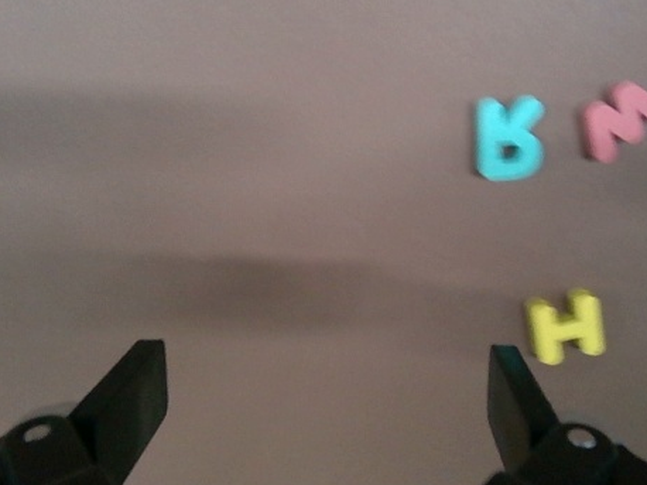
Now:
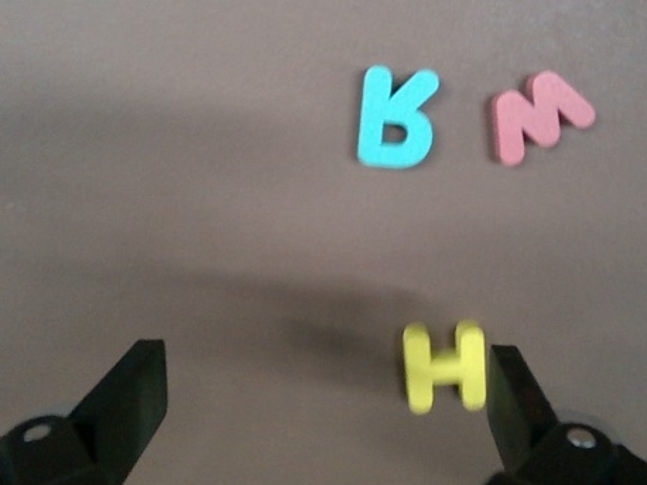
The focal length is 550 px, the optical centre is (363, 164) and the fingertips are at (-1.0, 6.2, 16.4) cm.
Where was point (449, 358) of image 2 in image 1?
[567, 319]
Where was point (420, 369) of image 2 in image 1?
[544, 329]
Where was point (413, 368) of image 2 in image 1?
[538, 328]
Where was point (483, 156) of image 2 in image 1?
[579, 155]
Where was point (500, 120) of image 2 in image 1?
[592, 127]
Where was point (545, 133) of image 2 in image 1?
[629, 131]
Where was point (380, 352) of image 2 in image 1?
[509, 321]
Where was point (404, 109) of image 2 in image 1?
[516, 131]
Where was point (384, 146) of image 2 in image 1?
[504, 163]
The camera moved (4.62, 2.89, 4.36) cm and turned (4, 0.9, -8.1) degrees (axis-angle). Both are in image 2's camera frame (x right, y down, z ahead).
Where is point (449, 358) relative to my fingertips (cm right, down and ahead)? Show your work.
Same point in image 1: (567, 319)
Lens distortion: small
Corrected for the turn = (567, 319) rotated by (-4, -0.9, 8.1) degrees = (535, 388)
Disparity in x = 535 - 449 = 86 px
Pixels from centre = 535 - 363 = 172 px
Depth = (focal length * move right - pixels from centre * move ahead) / disparity = (550 * 4.62 - 172 * 4.36) / 86 = (2541 - 749.92) / 86 = 1791.08 / 86 = 20.8 cm
Right of the camera = (x - centre x) * depth / focal length = (449 - 363) * 20.8 / 550 = 3.3 cm
Down from the camera = (y - centre y) * depth / focal length = (358 - 164) * 20.8 / 550 = 7.3 cm
From the fingertips = (right, down, depth) - fingertips = (3.3, 7.3, 20.8) - (-1.0, 6.2, 16.4) = (4.3, 1.1, 4.4) cm
Between the fingers? no
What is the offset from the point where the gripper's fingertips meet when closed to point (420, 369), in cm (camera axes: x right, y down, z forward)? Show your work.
Same point in image 1: (544, 329)
Lens distortion: small
Corrected for the turn = (544, 329) rotated by (-4, -0.9, 8.1) degrees = (511, 395)
Disparity in x = 511 - 420 = 91 px
Pixels from centre = 511 - 363 = 148 px
Depth = (focal length * move right - pixels from centre * move ahead) / disparity = (550 * 4.62 - 148 * 4.36) / 91 = (2541 - 645.28) / 91 = 1895.72 / 91 = 20.8 cm
Right of the camera = (x - centre x) * depth / focal length = (420 - 363) * 20.8 / 550 = 2.2 cm
Down from the camera = (y - centre y) * depth / focal length = (369 - 164) * 20.8 / 550 = 7.8 cm
From the fingertips = (right, down, depth) - fingertips = (2.2, 7.8, 20.8) - (-1.0, 6.2, 16.4) = (3.2, 1.6, 4.4) cm
Between the fingers? no
